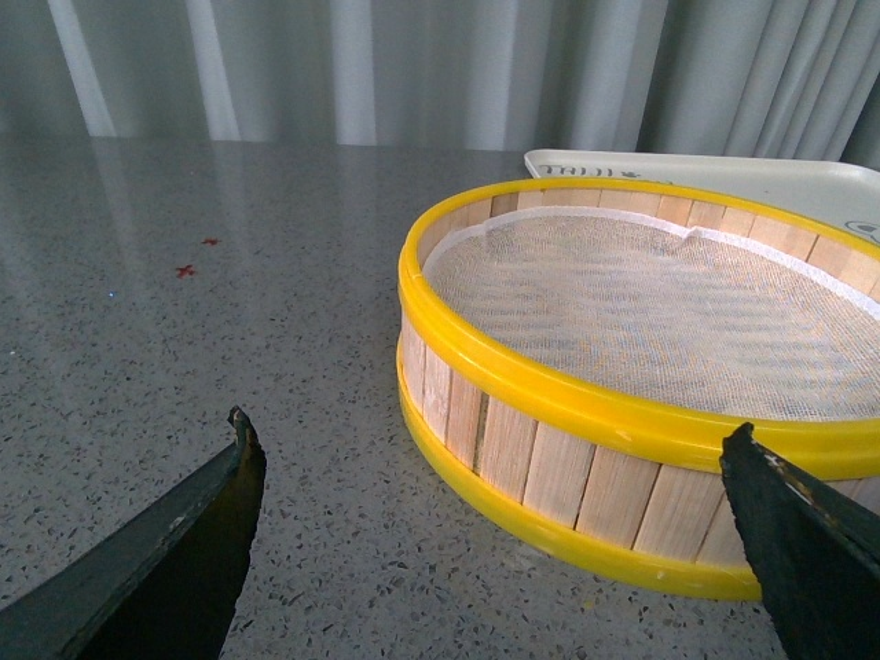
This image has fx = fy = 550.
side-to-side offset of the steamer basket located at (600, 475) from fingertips 3.8 centimeters right to line up with the steamer basket located at (600, 475).
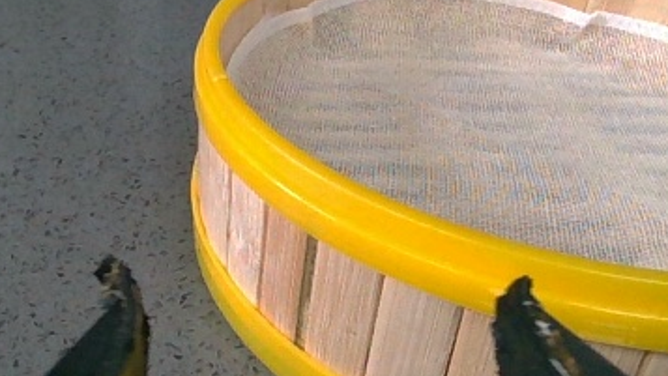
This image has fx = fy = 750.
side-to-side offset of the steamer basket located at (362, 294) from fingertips 1.7 centimeters right to line up with the steamer basket located at (362, 294).
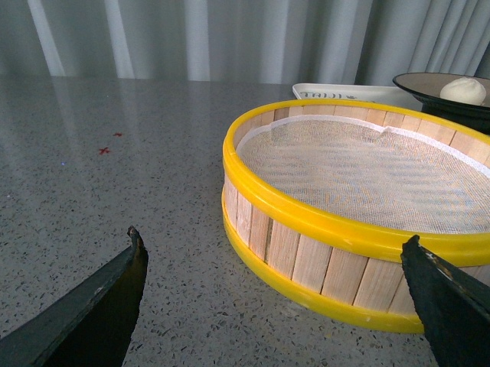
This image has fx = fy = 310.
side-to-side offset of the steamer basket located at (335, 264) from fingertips 3.9 centimeters right to line up with the steamer basket located at (335, 264).
